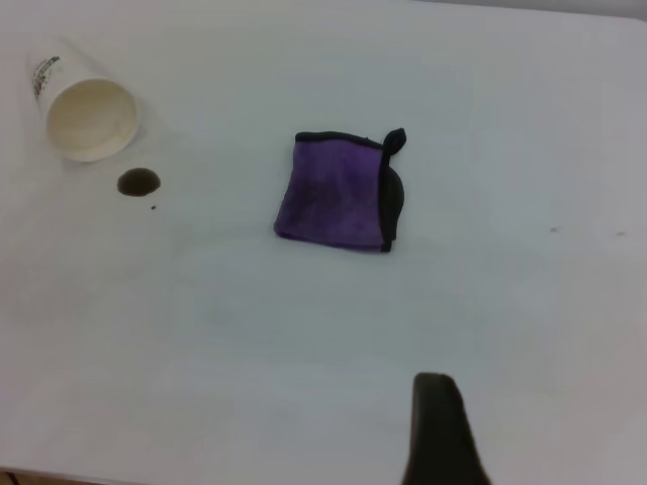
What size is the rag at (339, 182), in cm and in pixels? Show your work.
Physical span ≈ 10.9 cm
Opposite edges: (290, 175), (403, 193)
Apparent span = √((403 − 290)² + (193 − 175)²) = 114 px
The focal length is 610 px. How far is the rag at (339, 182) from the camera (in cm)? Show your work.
Depth = focal length × physical span ÷ apparent span = 610 × 10.9 ÷ 114 = 58.3 cm
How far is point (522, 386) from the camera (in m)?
0.486
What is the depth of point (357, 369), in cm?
49.4
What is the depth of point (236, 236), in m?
0.561
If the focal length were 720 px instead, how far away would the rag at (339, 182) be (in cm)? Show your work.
Depth = focal length × physical span ÷ apparent span = 720 × 10.9 ÷ 114 = 68.8 cm
